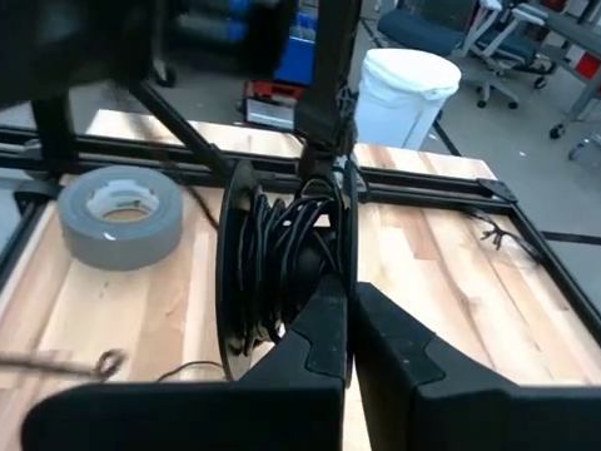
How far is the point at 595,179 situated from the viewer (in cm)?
272.4

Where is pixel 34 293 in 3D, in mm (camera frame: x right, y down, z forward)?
(-275, 71, 423)

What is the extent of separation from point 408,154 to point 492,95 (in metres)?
3.24

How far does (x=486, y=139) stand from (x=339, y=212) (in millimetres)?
3080

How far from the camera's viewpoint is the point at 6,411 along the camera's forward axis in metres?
0.34

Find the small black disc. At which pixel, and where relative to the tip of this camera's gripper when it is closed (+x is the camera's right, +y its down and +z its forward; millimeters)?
(283, 271), offset (-18, -6, 8)

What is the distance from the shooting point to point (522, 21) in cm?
321.9

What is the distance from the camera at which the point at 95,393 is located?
35 millimetres

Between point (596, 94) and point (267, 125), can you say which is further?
point (596, 94)

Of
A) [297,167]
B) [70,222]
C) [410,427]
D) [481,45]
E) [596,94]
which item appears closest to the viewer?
[410,427]

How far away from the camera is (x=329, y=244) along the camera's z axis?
0.12 m

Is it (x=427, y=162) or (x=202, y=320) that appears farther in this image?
(x=427, y=162)

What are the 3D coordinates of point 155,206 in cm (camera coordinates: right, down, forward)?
(-17.7, -2.4, 50.0)

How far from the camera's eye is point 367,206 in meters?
0.65

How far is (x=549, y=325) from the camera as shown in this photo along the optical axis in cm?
53.8

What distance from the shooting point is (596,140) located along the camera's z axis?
9.476 feet

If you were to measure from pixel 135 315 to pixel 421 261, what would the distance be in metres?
0.38

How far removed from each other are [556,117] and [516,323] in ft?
12.08
